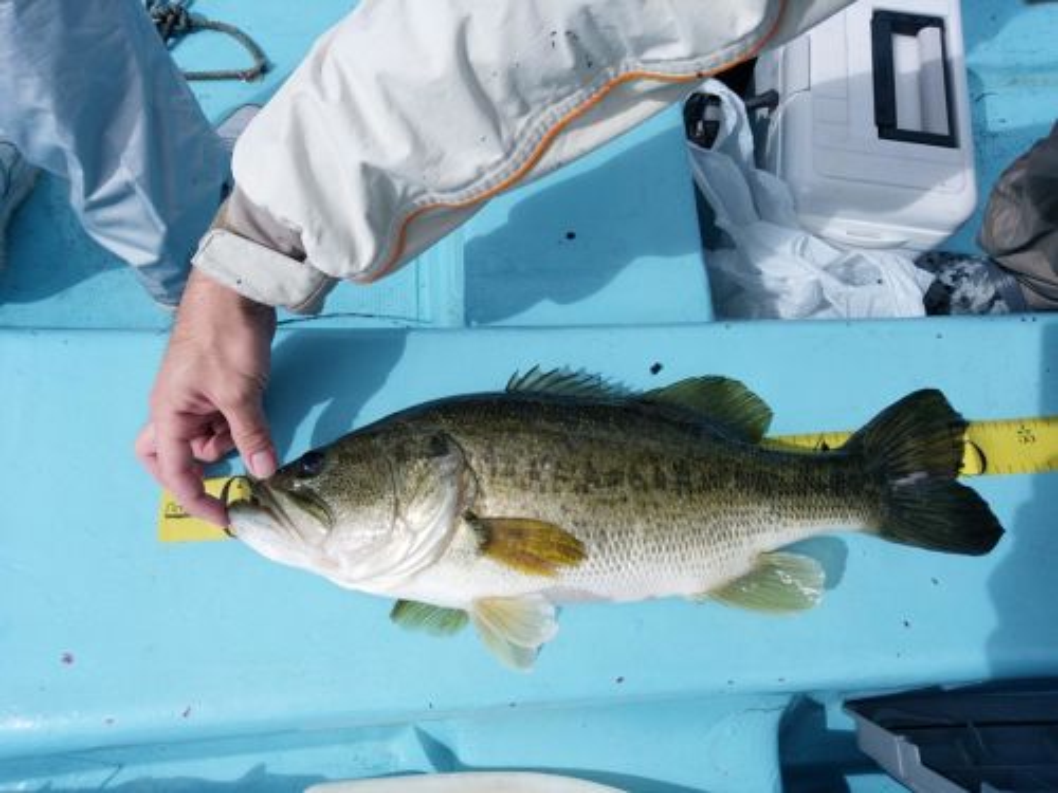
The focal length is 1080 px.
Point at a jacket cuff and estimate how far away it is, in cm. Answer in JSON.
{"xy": [261, 271], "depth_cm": 69.6}
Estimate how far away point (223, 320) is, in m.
0.76
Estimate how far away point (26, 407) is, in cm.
87.9
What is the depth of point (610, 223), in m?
0.98
